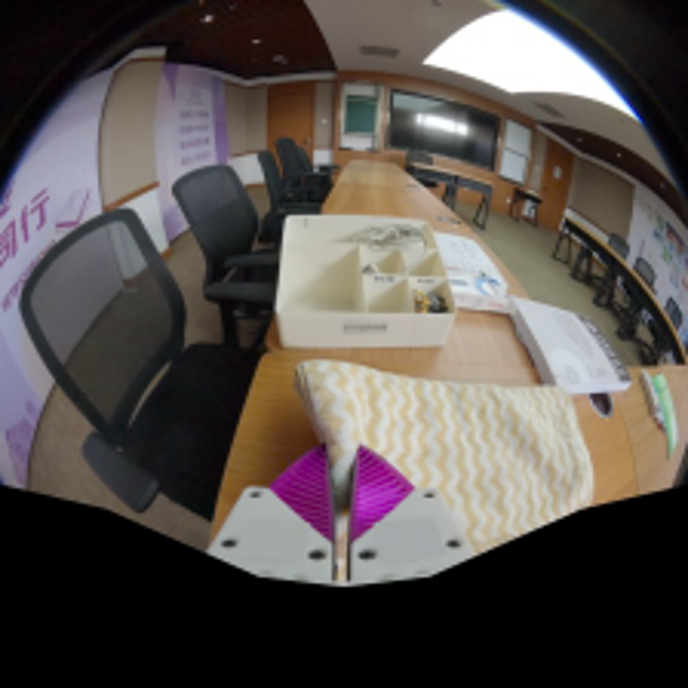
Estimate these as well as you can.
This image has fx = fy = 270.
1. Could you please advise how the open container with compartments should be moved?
Keep it level and lift it gently so the small items inside don't spill out.
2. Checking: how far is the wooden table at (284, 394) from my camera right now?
In camera coordinates, the wooden table at (284, 394) has a depth of 10.9 inches.
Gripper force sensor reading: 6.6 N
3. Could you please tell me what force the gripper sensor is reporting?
The gripper force sensor is reporting 6.6 N.
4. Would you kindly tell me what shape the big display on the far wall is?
A wide rectangle.
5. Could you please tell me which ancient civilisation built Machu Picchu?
The Inca.
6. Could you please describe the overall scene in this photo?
This is a meeting room with wooden furniture, dark office chairs and a large screen on the far wall. In the foreground, a gripper with purple fingers is at a patterned cloth on a table. A divided container and some papers are also on the tabletop.
